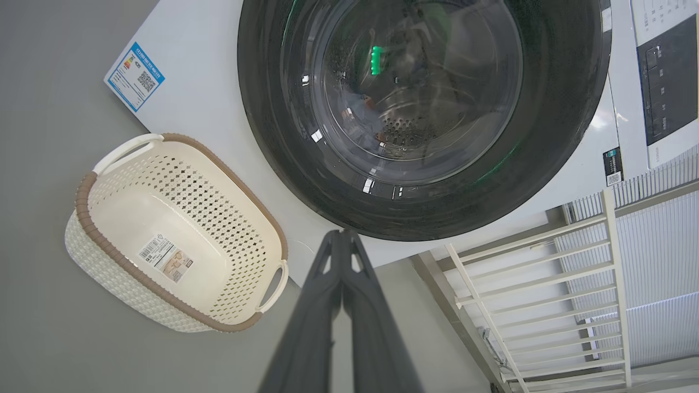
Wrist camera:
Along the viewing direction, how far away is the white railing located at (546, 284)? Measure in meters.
1.386 m.
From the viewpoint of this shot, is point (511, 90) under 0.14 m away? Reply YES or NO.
NO.
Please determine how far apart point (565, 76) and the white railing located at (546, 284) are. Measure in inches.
58.8 in.
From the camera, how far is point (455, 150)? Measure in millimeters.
401 mm.
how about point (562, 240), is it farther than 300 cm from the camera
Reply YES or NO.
NO.
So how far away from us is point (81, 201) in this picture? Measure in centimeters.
25.6 cm.
